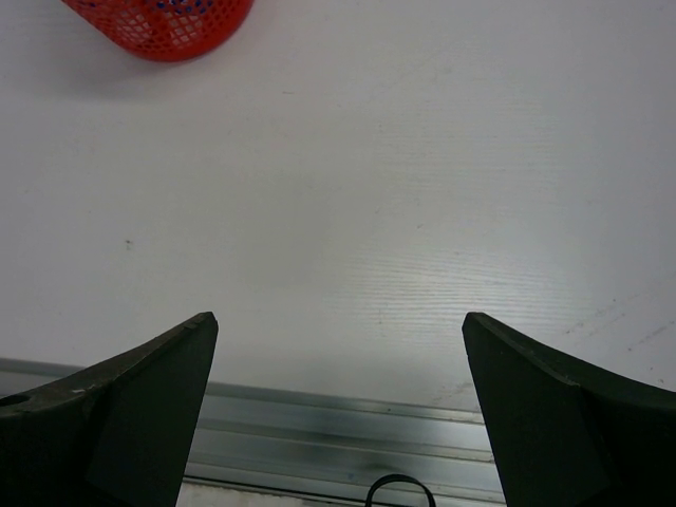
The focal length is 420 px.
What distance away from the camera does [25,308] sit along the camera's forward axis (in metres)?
0.386

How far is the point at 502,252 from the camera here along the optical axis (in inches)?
13.47

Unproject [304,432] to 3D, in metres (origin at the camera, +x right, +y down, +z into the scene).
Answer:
(-0.031, 0.143, 0.337)

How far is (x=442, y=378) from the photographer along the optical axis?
0.330 m

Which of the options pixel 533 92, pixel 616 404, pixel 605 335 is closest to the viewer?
pixel 616 404

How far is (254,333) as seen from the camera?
355 mm

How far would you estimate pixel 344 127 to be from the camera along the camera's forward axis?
0.379m

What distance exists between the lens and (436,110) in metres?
0.372

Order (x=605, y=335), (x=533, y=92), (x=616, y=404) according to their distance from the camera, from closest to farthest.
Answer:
(x=616, y=404), (x=605, y=335), (x=533, y=92)

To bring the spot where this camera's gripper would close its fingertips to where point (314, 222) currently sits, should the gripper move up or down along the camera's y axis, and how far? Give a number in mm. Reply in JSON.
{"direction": "up", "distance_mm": 53}

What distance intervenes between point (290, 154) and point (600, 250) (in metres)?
0.275

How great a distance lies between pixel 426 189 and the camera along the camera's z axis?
1.180ft

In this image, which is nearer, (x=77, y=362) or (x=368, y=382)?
(x=368, y=382)

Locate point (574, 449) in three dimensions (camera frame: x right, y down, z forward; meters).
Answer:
(0.044, 0.037, 0.078)

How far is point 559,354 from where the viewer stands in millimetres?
98

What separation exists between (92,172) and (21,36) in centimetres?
18.9

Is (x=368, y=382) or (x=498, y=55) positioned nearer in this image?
(x=368, y=382)

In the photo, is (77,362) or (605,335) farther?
(77,362)

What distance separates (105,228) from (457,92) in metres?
0.351

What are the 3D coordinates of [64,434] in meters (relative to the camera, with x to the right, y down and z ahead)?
(-0.047, 0.030, 0.070)

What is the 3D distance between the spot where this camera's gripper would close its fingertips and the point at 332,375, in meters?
0.207

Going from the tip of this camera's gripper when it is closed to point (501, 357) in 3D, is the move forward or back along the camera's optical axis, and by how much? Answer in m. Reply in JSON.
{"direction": "back", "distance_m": 0.035}

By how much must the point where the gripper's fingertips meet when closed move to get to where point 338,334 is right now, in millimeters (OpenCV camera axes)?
(-2, 42, 198)

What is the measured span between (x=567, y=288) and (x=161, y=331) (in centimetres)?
34.5

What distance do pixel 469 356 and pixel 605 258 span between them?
0.835 feet

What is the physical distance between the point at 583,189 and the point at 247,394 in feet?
1.079

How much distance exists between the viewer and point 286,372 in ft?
1.136
